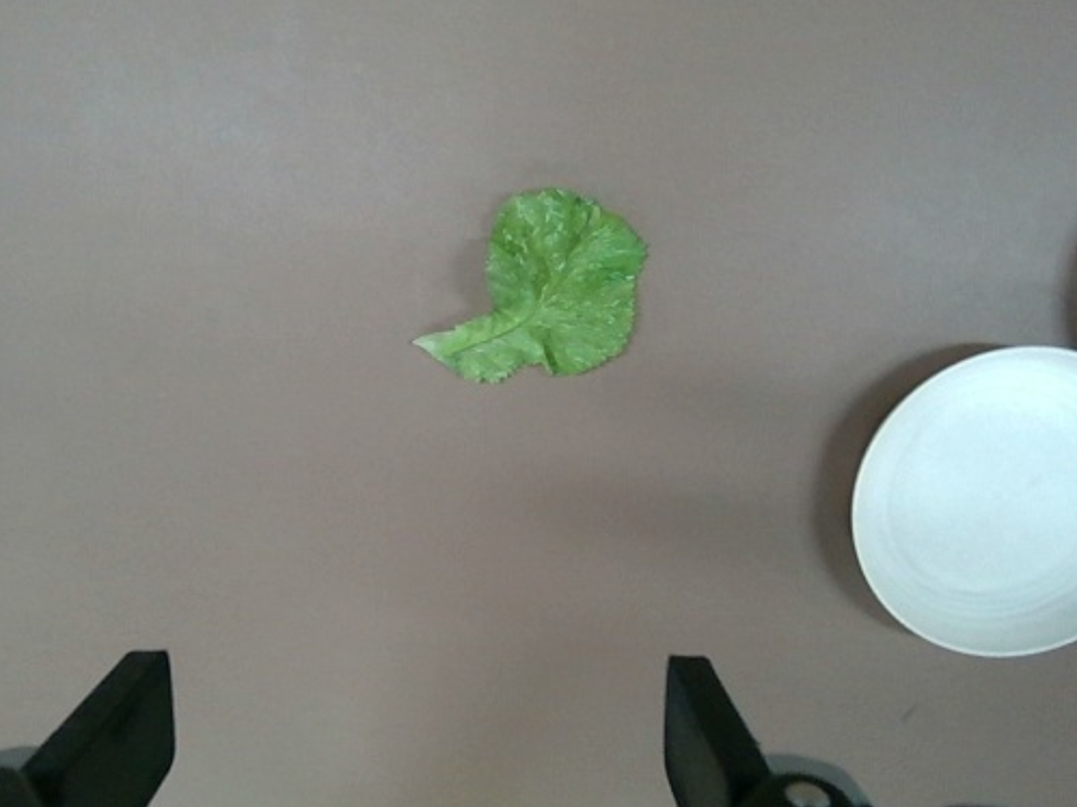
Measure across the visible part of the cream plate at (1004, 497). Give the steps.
Physical size: about 22.2 cm
Opposite edges: (1003, 350), (1003, 654)
Apparent size = 654 - 350 = 304 px
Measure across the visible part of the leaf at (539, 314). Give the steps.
Physical size: about 14.0 cm
Opposite edges: (497, 380), (606, 212)
Apparent size = sqrt((606 - 497)^2 + (380 - 212)^2) = 200 px
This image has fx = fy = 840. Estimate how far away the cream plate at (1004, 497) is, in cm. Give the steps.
Depth = focal length * physical size / apparent size = 840 * 22.2 / 304 = 61.3 cm
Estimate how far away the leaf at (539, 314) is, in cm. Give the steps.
Depth = focal length * physical size / apparent size = 840 * 14.0 / 200 = 58.8 cm
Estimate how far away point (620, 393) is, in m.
0.607
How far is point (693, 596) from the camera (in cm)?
63.0
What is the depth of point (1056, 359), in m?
0.562
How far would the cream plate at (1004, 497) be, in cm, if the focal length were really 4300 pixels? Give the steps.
Depth = focal length * physical size / apparent size = 4300 * 22.2 / 304 = 314.0 cm
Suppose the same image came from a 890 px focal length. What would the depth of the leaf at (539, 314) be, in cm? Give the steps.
Depth = focal length * physical size / apparent size = 890 * 14.0 / 200 = 62.3 cm
